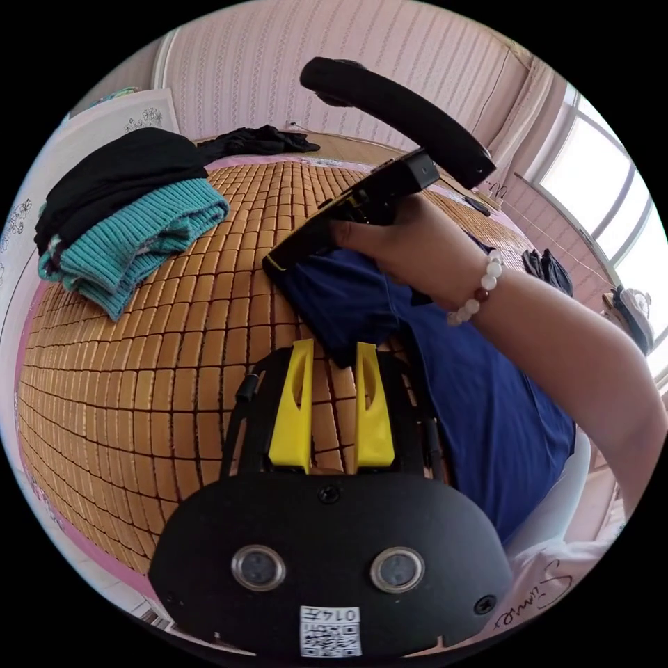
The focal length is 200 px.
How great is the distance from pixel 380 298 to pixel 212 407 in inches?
8.46

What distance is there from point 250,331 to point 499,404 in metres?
0.323

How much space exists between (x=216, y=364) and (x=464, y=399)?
0.270 meters

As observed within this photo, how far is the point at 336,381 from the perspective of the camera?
17.9 centimetres

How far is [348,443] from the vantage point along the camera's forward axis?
0.155m

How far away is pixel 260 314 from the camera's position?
7.72 inches

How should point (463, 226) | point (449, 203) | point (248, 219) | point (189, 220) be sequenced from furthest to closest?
point (449, 203), point (463, 226), point (248, 219), point (189, 220)

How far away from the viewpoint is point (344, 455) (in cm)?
15.0

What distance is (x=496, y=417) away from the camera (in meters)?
0.190

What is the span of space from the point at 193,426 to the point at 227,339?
3.46 inches

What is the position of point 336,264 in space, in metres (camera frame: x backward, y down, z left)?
(-0.238, -0.097, 0.000)

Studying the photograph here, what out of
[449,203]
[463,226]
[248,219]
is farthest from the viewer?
[449,203]

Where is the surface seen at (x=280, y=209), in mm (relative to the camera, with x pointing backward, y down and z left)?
(-288, -227, 96)

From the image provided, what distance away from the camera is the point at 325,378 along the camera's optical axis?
0.178 meters

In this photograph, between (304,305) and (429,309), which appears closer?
(304,305)

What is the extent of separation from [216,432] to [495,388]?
0.326 meters

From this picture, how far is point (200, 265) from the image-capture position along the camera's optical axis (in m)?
0.214

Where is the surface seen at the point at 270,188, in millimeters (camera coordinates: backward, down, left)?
(-333, -327, 142)

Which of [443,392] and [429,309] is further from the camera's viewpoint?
[429,309]

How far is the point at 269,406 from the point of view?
0.077 metres

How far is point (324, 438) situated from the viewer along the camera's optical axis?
153 mm

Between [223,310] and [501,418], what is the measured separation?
1.210ft
